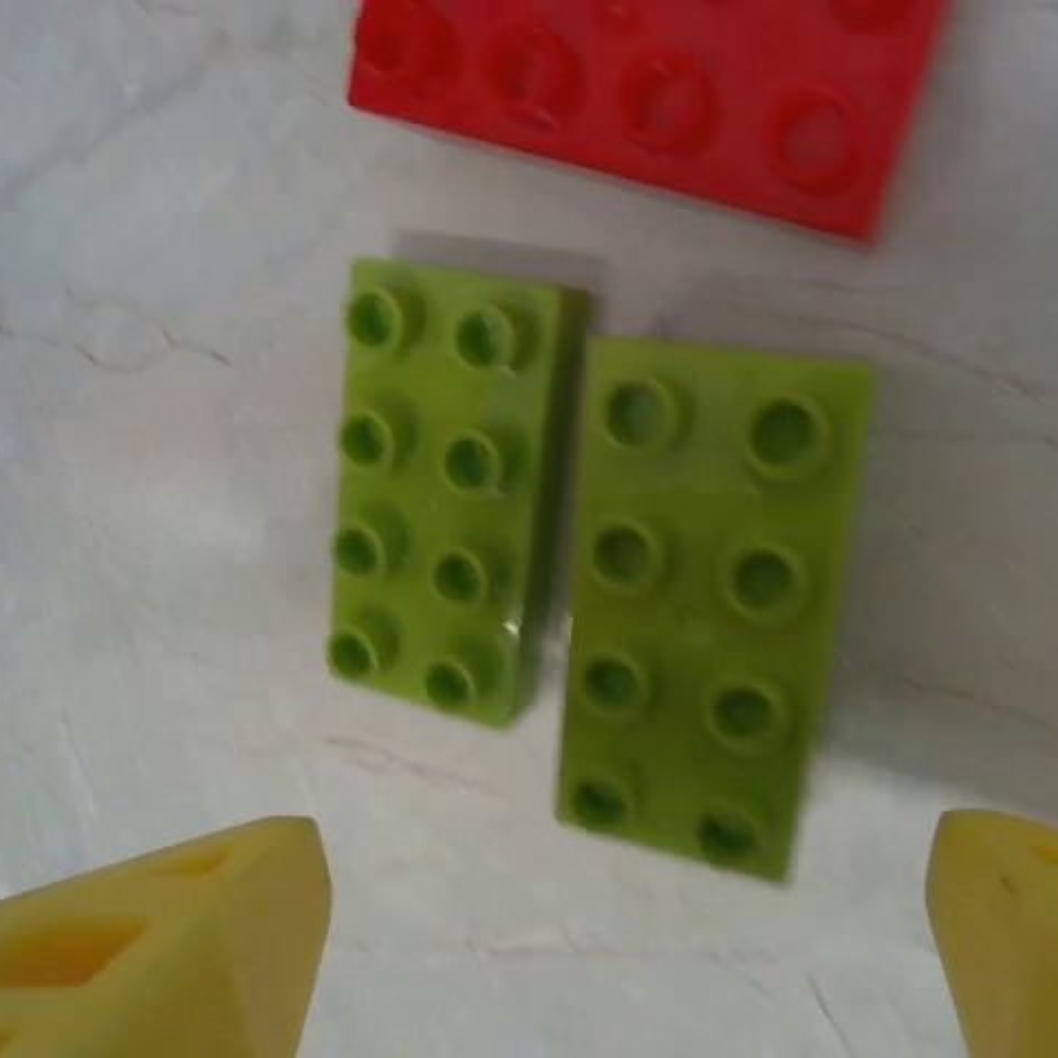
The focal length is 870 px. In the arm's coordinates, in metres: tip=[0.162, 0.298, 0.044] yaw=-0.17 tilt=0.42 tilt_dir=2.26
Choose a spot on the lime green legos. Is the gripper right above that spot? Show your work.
Lime green legos: pixel (715, 607)
Going straight down, the gripper lands at: (665, 791)
Gap right in the image ≈ 0.006 m
Gap up in the image ≈ 0.024 m
Image right, in the arm's axes = (cos(yaw), sin(yaw)) = (cos(-0.17), sin(-0.17)) = (0.986, -0.169)
Image up, in the arm's axes = (-sin(yaw), cos(yaw)) = (0.169, 0.986)
Move = gap right · image right + gap up · image up = 0.006 · (0.986, -0.169) + 0.024 · (0.169, 0.986) = (0.010, 0.023) m
Target = tip + move = (0.162, 0.298) + (0.010, 0.023) = (0.172, 0.321) m
Length of the move = √(0.010² + 0.023²) = 0.025 m
Lined up (within 0.02 m)? 0.025 ≥ 0.02, so no
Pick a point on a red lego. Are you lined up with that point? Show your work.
Red lego: pixel (655, 91)
Going straight down, the gripper lands at: (665, 791)
Gap right in the image ≈ 0.001 m
Gap up in the image ≈ 0.079 m
Image right, in the arm's axes = (cos(yaw), sin(yaw)) = (cos(-0.17), sin(-0.17)) = (0.986, -0.169)
Image up, in the arm's axes = (-sin(yaw), cos(yaw)) = (0.169, 0.986)
Move = gap right · image right + gap up · image up = 0.001 · (0.986, -0.169) + 0.079 · (0.169, 0.986) = (0.014, 0.078) m
Target = tip + move = (0.162, 0.298) + (0.014, 0.078) = (0.176, 0.376) m
Length of the move = √(0.014² + 0.078²) = 0.079 m
Lined up (within 0.02 m)? 0.079 ≥ 0.02, so no
